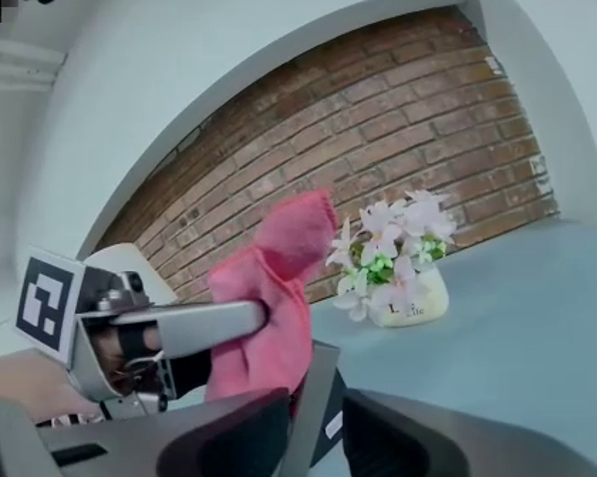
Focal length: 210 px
The spot at pixel column 402, row 111 is at a depth of 48.9 centimeters.
The range from the camera to the spot at pixel column 205, row 342 is 12.7 centimeters.
The spot at pixel column 374, row 142 lies at a distance from the spot at pixel column 402, row 205 of about 30.2 centimeters.
The depth of the spot at pixel column 374, row 142 is 52.2 centimeters.
Relative to the camera, the spot at pixel column 337, row 330 sits at a depth of 38.6 centimeters.
Measured from the camera, the spot at pixel column 248, row 87 is 60.3 centimeters away.
